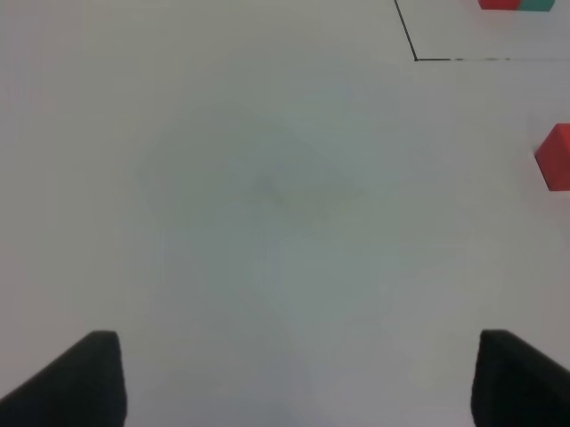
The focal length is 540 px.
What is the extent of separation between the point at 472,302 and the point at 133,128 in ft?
0.981

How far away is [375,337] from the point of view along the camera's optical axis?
0.364 m

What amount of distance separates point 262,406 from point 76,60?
34.9 centimetres

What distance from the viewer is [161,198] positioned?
417mm

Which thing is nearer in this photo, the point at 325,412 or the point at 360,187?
the point at 325,412

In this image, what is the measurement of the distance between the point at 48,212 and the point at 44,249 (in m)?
0.032

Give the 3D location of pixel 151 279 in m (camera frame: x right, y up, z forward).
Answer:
(-0.092, -0.048, 0.378)

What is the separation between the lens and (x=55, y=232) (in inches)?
15.56

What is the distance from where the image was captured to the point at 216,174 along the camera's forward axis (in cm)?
43.3

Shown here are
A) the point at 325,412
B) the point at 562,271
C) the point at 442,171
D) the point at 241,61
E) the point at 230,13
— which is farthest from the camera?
the point at 230,13

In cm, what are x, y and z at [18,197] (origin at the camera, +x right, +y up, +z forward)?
(-19.9, 1.0, 41.1)

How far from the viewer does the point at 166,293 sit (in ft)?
1.226

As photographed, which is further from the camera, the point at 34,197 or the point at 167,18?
the point at 167,18

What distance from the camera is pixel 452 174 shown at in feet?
1.464

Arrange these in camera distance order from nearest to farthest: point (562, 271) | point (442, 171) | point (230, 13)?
point (562, 271), point (442, 171), point (230, 13)

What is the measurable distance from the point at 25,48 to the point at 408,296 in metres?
0.403

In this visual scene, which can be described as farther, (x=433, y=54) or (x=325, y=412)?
(x=433, y=54)

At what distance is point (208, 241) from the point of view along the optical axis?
1.307ft

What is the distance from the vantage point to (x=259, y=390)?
13.39 inches

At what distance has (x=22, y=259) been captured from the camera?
382mm

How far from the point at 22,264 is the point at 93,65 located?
20.3 centimetres

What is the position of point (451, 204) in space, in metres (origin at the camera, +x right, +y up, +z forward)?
(0.133, 0.005, 0.430)

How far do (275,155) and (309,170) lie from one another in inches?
1.23
